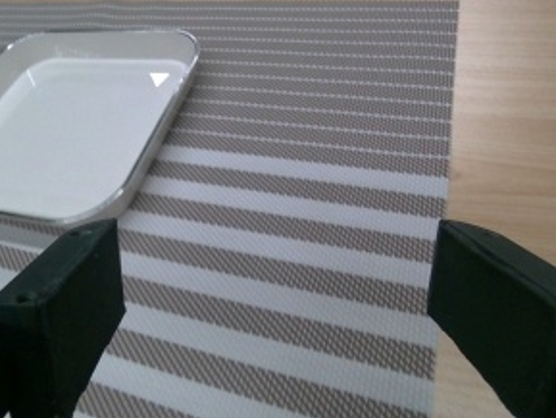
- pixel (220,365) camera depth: 15.4 centimetres.
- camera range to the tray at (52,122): 25.3 centimetres.
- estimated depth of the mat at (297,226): 18.7 centimetres.
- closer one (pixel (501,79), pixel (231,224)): Pixel (231,224).
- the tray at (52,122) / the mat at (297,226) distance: 17.6 centimetres.
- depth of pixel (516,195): 18.5 centimetres.
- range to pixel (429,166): 19.9 centimetres.
